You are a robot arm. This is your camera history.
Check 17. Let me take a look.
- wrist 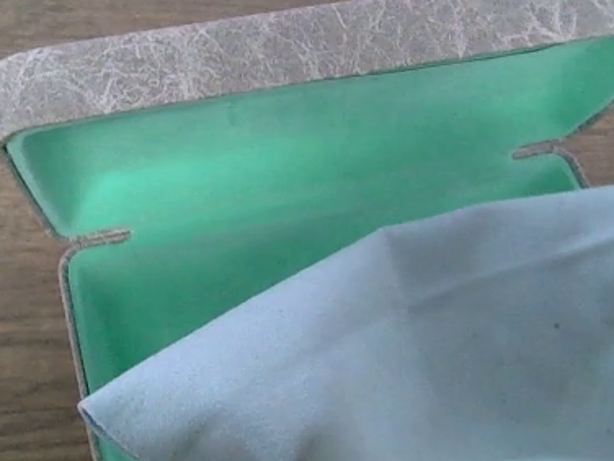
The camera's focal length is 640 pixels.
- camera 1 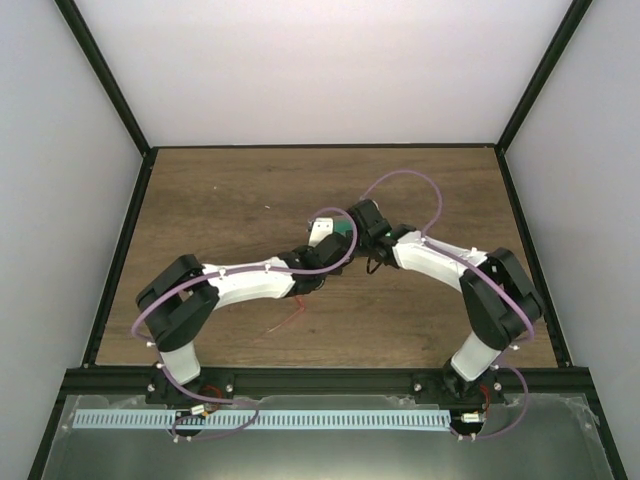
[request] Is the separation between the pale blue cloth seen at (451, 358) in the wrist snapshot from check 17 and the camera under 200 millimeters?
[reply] yes
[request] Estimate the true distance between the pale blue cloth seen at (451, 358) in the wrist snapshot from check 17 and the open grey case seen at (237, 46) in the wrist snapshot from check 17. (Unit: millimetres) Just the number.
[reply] 69
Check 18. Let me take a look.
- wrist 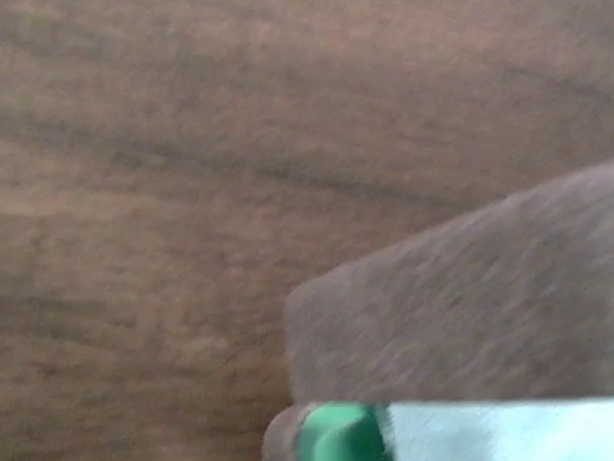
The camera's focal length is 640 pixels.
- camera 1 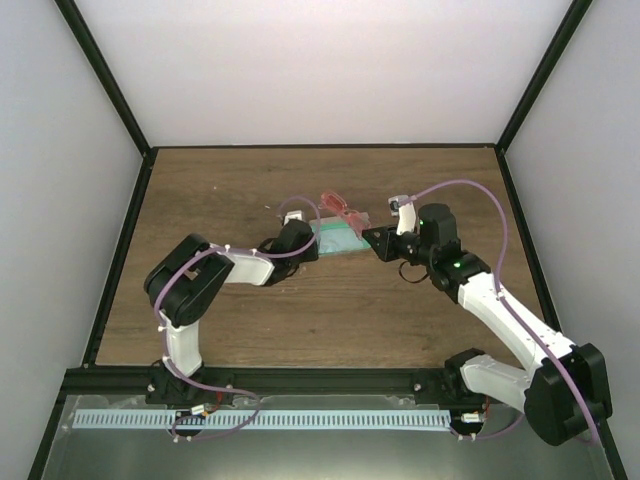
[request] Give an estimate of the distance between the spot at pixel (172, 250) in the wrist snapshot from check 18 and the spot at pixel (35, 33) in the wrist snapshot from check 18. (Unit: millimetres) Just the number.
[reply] 50
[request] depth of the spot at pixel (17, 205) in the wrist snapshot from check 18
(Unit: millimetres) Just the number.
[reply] 109
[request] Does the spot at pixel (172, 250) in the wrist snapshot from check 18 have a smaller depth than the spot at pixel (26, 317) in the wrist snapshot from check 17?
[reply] yes
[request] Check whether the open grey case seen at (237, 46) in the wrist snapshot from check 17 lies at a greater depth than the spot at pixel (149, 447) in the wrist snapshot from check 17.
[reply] yes
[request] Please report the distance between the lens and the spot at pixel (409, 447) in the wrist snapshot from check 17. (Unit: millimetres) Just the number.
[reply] 105
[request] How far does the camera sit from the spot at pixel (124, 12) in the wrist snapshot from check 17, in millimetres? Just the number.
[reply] 233
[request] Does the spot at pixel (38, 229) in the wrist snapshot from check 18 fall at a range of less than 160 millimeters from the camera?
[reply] yes
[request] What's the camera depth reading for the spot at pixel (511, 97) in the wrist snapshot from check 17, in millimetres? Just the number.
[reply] 180
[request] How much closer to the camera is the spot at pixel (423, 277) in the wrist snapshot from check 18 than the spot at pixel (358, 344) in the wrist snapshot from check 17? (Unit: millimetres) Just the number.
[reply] 41
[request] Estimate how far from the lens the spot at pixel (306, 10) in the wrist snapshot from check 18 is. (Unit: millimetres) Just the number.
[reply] 154
